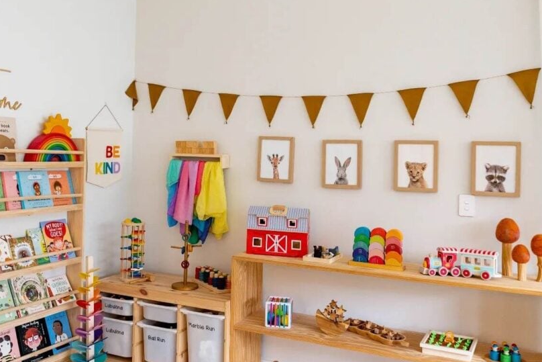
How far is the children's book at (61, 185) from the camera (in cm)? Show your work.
Endpoints: (58, 170), (64, 205)
Actual size ~ 20.2 cm
Apparent size = sqrt((64 - 58)**2 + (205 - 170)**2) = 36 px
Focal length ~ 560 px
Depth = focal length * actual size / apparent size = 560 * 20.2 / 36 = 314.2 cm
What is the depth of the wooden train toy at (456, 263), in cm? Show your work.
Endpoints: (422, 260), (498, 266)
Actual size ~ 35.0 cm
Apparent size = sqrt((498 - 422)**2 + (266 - 260)**2) = 76 px
Depth = focal length * actual size / apparent size = 560 * 35.0 / 76 = 257.9 cm
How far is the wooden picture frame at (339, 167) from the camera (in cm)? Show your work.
Endpoints: (341, 139), (341, 188)
Actual size ~ 27.2 cm
Apparent size = 188 - 139 = 49 px
Depth = focal length * actual size / apparent size = 560 * 27.2 / 49 = 310.9 cm
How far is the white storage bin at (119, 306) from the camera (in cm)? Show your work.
Endpoints: (102, 303), (133, 307)
Actual size ~ 19.1 cm
Apparent size = sqrt((133 - 102)**2 + (307 - 303)**2) = 31 px
Depth = focal length * actual size / apparent size = 560 * 19.1 / 31 = 345.0 cm
